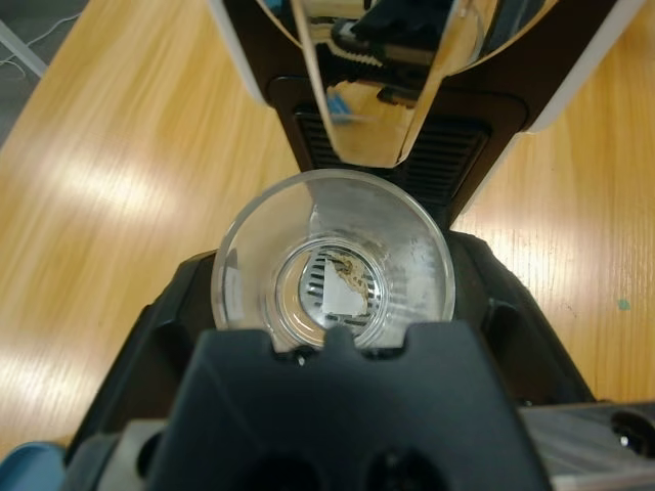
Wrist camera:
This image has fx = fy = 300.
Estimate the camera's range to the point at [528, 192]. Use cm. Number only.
20.9
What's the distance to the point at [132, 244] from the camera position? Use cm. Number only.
23.3
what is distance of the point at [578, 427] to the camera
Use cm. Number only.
4.6
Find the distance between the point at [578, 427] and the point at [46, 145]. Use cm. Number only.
40.0
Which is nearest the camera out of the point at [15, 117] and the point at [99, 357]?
point at [99, 357]
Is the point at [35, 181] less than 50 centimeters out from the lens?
yes
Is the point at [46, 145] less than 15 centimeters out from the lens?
no
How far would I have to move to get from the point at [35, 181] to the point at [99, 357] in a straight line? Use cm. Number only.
17.8
